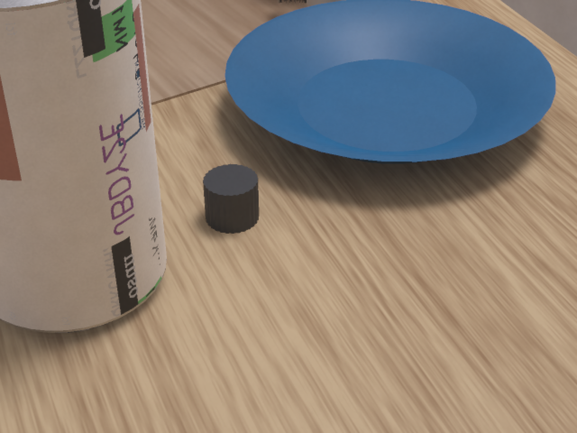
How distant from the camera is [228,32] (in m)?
0.498

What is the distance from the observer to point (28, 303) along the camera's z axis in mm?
317

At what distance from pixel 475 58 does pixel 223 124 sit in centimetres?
12.0

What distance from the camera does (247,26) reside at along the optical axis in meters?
0.502

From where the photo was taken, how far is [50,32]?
0.262 m

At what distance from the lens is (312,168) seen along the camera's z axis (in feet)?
1.329

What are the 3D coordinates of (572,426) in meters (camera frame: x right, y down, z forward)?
(0.085, 0.062, 0.297)

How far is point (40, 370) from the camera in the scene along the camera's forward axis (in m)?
0.316

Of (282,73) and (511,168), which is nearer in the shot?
(511,168)

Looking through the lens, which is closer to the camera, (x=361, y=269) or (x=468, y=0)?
(x=361, y=269)

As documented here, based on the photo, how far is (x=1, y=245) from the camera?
0.305 metres

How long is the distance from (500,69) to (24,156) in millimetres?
239

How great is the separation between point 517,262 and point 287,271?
8.3cm

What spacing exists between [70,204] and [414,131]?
0.569 ft

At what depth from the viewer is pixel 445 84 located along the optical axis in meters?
0.450

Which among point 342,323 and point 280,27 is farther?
point 280,27

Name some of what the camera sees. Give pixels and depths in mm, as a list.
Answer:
- cap (231, 198): 362 mm

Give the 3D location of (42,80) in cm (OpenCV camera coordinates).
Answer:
(-6.6, -3.7, 26.9)
